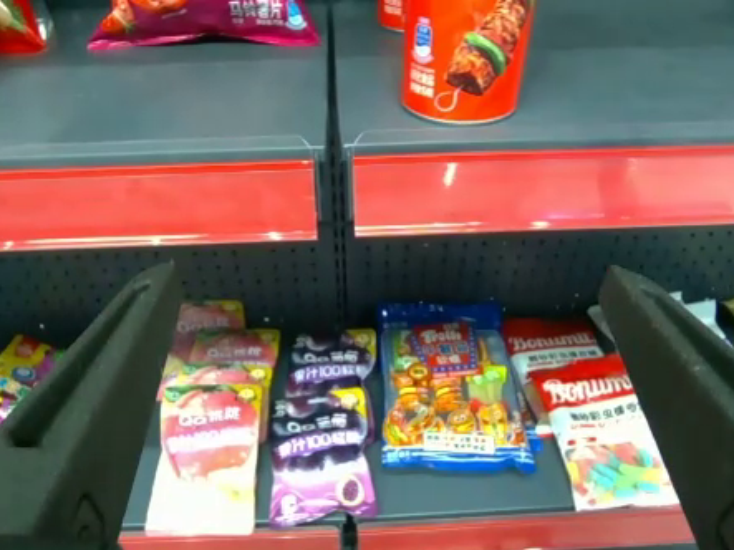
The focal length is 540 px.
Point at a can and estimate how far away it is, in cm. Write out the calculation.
Location: (466, 33)
Edge pixels: (405, 62), (524, 62)
Span in the image = 524 - 405 = 119 px
Actual span ≈ 6.2 cm
Depth = focal length * actual span / span in the image = 540 * 6.2 / 119 = 28.1 cm
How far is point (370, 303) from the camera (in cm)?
74.8
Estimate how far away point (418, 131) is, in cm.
28.1
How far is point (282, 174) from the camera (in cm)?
26.9
